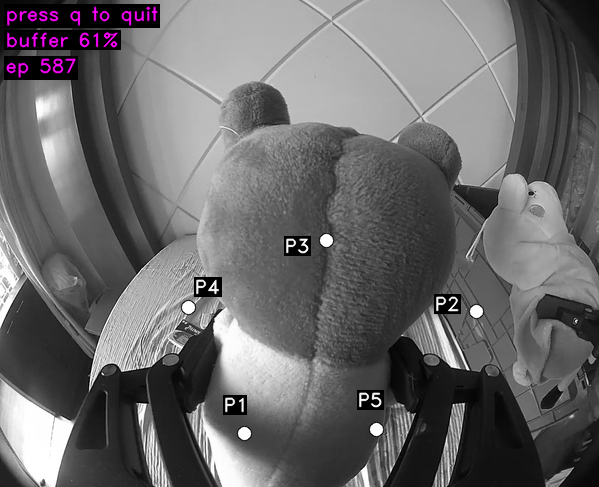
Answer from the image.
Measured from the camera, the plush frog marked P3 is 6.0cm away.
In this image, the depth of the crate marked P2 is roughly 33.7cm.
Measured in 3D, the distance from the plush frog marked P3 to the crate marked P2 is 44.9cm.
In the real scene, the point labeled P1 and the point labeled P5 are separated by 4.8cm, point to point.
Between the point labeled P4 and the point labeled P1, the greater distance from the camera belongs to the point labeled P4.
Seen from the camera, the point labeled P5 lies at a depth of 6.3cm.
